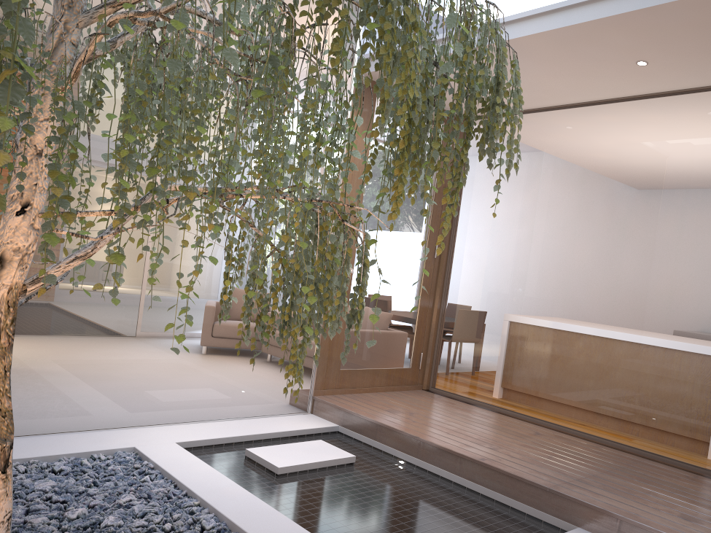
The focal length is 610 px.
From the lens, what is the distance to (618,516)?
8.58 feet

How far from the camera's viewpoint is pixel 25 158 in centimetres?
121

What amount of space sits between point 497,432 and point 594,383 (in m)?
0.77

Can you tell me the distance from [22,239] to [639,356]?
341cm

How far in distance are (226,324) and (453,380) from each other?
6.32 ft

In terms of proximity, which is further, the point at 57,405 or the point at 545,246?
the point at 545,246

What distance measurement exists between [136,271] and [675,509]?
11.2ft

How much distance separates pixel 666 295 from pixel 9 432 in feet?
11.2

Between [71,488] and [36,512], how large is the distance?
28cm

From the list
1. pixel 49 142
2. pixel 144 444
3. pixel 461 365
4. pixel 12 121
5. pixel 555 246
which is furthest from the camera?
pixel 461 365

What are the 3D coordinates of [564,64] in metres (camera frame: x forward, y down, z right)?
(3.81, -1.30, 1.28)

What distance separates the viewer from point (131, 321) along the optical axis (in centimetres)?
420

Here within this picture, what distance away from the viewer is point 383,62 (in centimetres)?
149

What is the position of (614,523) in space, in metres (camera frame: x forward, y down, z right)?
(2.63, 1.22, 1.20)

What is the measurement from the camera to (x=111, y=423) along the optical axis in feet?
13.7

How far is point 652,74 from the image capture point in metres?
3.63

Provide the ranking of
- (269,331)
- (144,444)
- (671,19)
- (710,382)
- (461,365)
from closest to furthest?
(269,331)
(671,19)
(710,382)
(144,444)
(461,365)

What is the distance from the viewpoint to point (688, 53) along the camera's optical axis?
10.6 feet

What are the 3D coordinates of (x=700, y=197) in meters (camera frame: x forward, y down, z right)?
(3.57, -0.46, 2.16)

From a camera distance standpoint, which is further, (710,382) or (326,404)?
(326,404)

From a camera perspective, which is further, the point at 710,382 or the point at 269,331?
the point at 710,382

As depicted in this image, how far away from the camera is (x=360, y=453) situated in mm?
4071

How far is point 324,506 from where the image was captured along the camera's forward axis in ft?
10.3
